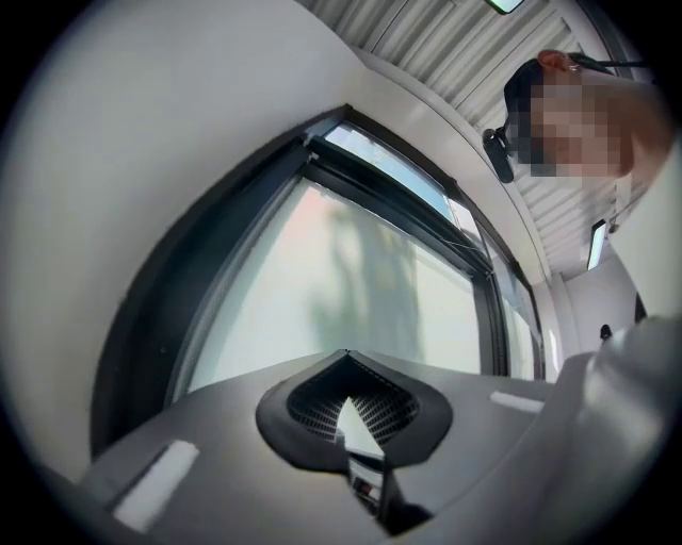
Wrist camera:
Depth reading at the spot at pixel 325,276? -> 0.321 m
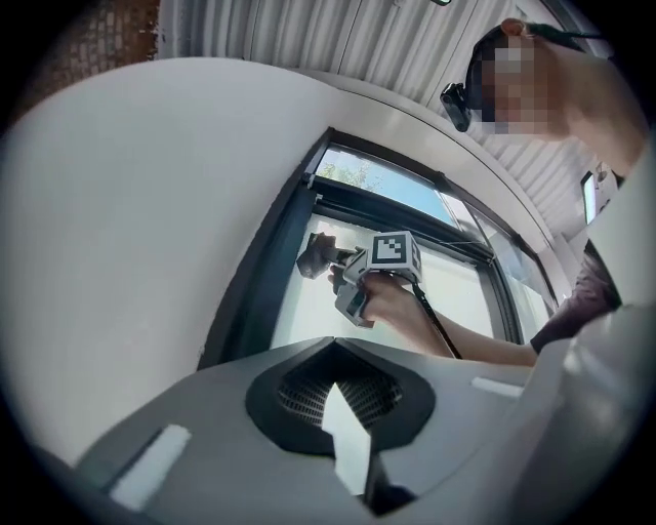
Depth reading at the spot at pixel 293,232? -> 0.333 m
